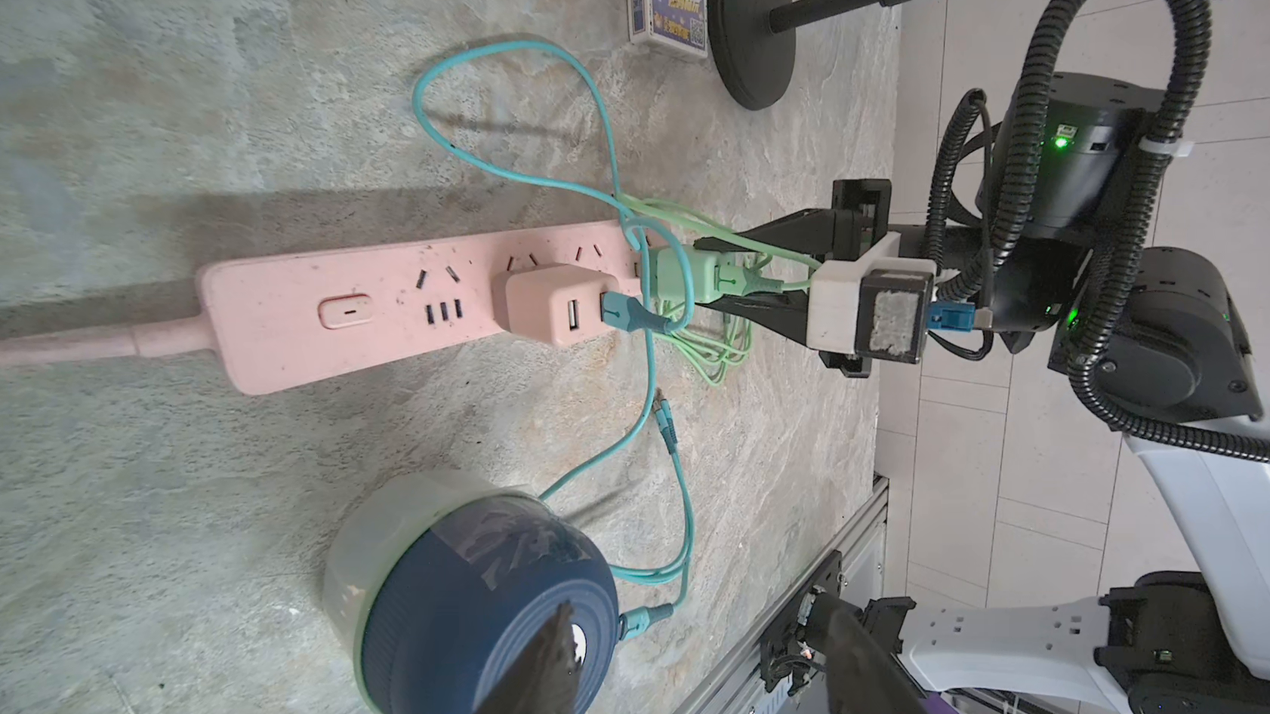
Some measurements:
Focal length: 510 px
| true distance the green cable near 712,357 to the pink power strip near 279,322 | 29.4 cm |
